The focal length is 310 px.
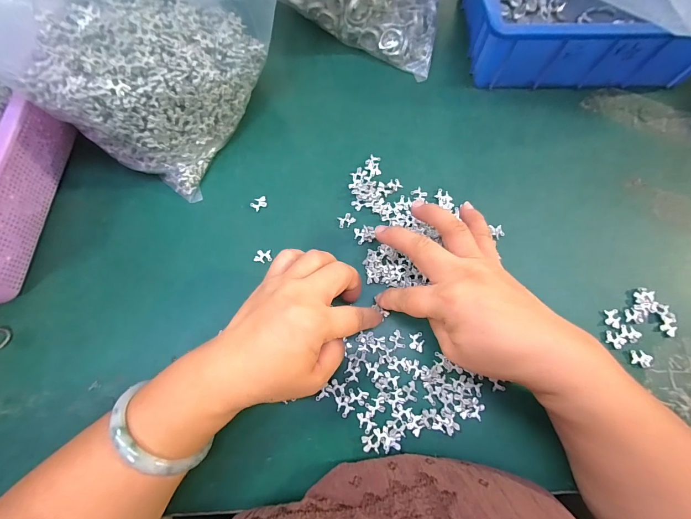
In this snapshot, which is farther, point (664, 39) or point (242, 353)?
point (664, 39)

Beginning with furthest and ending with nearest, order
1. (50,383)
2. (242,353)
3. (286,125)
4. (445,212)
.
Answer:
(286,125), (50,383), (445,212), (242,353)

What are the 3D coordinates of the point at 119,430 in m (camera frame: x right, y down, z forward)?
(-0.136, 0.103, 0.189)

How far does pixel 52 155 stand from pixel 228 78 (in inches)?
7.42

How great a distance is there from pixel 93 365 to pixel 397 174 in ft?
1.055

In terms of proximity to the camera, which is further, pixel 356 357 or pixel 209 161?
pixel 209 161

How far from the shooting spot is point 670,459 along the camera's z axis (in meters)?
0.182

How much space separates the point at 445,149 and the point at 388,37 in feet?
0.452

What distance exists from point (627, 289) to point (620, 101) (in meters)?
0.206

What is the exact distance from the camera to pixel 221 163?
1.057ft

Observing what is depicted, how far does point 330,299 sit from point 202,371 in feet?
0.313

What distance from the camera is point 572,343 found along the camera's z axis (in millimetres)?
190

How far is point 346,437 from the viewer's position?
0.245 metres

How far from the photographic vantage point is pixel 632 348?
0.858ft

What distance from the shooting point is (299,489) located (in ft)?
0.776

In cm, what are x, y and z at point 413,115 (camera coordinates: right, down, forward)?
(7.4, -15.5, 33.8)

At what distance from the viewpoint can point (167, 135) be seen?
0.883ft

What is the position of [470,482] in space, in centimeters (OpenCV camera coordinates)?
(7.8, 13.9, 19.6)

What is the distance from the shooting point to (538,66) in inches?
12.39

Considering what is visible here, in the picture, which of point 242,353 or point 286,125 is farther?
point 286,125

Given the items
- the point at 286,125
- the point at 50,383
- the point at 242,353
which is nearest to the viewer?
the point at 242,353

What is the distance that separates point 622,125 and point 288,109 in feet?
1.156

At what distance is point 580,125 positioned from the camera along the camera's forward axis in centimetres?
32.8
